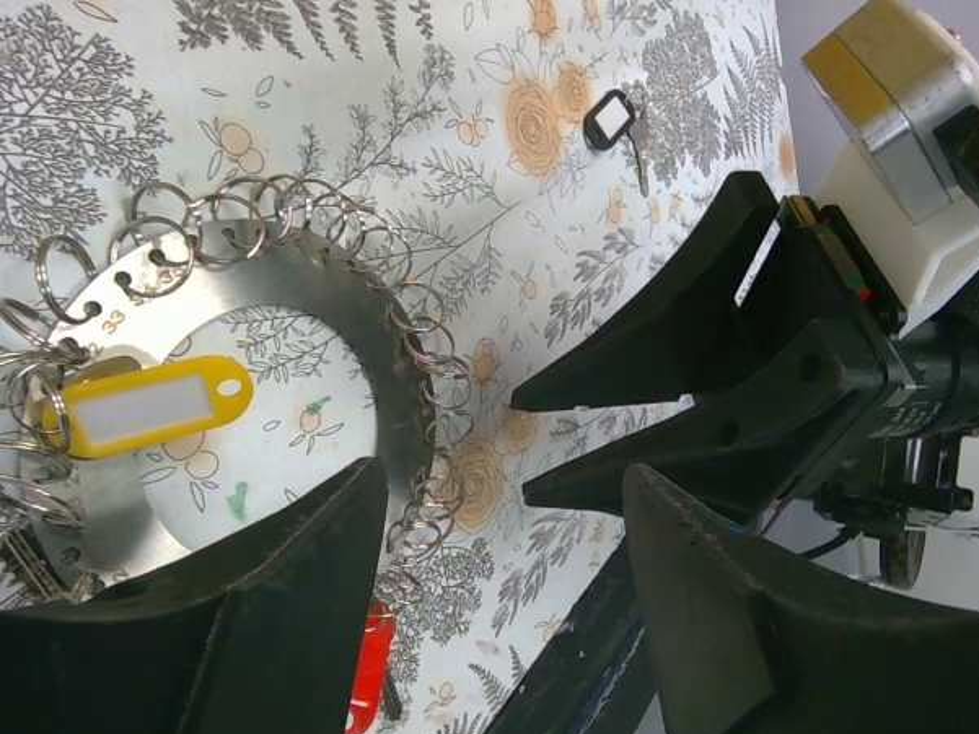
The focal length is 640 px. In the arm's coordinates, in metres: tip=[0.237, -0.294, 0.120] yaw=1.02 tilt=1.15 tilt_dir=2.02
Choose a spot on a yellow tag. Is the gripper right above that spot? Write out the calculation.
Yellow tag: pixel (132, 410)
Going straight down, the gripper lands at: (274, 449)
Gap right in the image ~ -0.052 m
Gap up in the image ~ 0.014 m
Image right, in the arm's axes = (cos(yaw), sin(yaw)) = (cos(1.02), sin(1.02)) = (0.523, 0.852)
Image up, in the arm's axes = (-sin(yaw), cos(yaw)) = (-0.852, 0.523)
Move = gap right * image right + gap up * image up = -0.052 * (0.523, 0.852) + 0.014 * (-0.852, 0.523) = (-0.039, -0.037) m
Target = tip + move = (0.237, -0.294) + (-0.039, -0.037) = (0.198, -0.331) m
Length of the move = sqrt((-0.039)**2 + (-0.037)**2) = 0.054 m
Lined up (within 0.02 m)? 0.054 >= 0.02, so no
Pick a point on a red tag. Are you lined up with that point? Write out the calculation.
Red tag: pixel (378, 635)
Going straight down, the gripper lands at: (274, 449)
Gap right in the image ~ 0.038 m
Gap up in the image ~ -0.072 m
Image right, in the arm's axes = (cos(yaw), sin(yaw)) = (cos(1.02), sin(1.02)) = (0.523, 0.852)
Image up, in the arm's axes = (-sin(yaw), cos(yaw)) = (-0.852, 0.523)
Move = gap right * image right + gap up * image up = 0.038 * (0.523, 0.852) + (-0.072) * (-0.852, 0.523) = (0.081, -0.005) m
Target = tip + move = (0.237, -0.294) + (0.081, -0.005) = (0.318, -0.299) m
Length of the move = sqrt(0.081**2 + (-0.005)**2) = 0.081 m
Lined up (within 0.02 m)? 0.081 >= 0.02, so no
